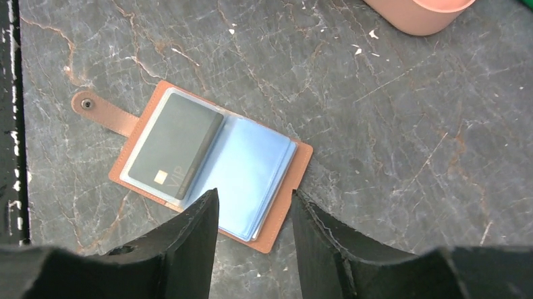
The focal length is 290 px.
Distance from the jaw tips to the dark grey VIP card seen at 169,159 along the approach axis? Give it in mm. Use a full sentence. Along the tool axis, the dark grey VIP card seen at 169,159 sits beyond the tool tip by 82 millimeters.
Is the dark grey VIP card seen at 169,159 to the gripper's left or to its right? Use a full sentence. From the hand's current position, the dark grey VIP card seen at 169,159 is to the left.
